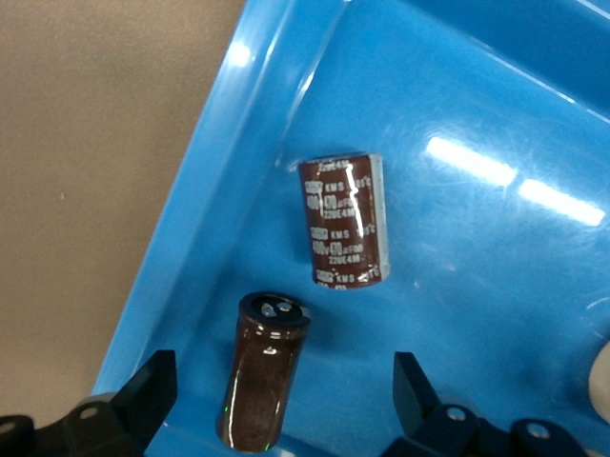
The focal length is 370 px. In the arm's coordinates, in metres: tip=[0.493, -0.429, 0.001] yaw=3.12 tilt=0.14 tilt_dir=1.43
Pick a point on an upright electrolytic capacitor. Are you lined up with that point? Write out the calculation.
Upright electrolytic capacitor: pixel (264, 380)
Going straight down, the gripper lands at: (284, 372)
Offset right in the image ~ -0.006 m
Offset up in the image ~ 0.010 m (as if seen from straight overhead; perspective puts the point's pixel below the landing spot)
Image right, in the arm's axes = (cos(yaw), sin(yaw)) = (cos(3.12), sin(3.12)) = (-1.000, 0.022)
Image up, in the arm's axes = (-sin(yaw), cos(yaw)) = (-0.022, -1.000)
Move = offset right * image right + offset up * image up = -0.006 * (-1.000, 0.022) + 0.010 * (-0.022, -1.000) = (0.006, -0.010) m
Goal = tip + move = (0.493, -0.429) + (0.006, -0.010) = (0.499, -0.439) m
Distance to move = sqrt(0.006**2 + (-0.010)**2) = 0.012 m
Lined up (within 0.02 m)? 0.012 < 0.02, so yes
